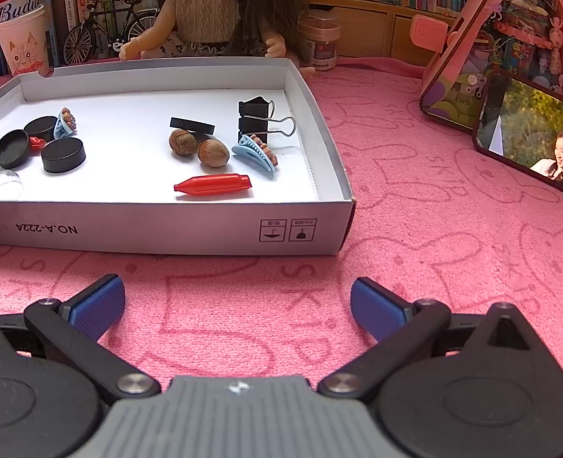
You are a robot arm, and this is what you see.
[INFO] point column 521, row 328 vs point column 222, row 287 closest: Point column 521, row 328.
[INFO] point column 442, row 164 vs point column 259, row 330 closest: Point column 259, row 330.
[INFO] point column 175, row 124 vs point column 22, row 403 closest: Point column 22, row 403.
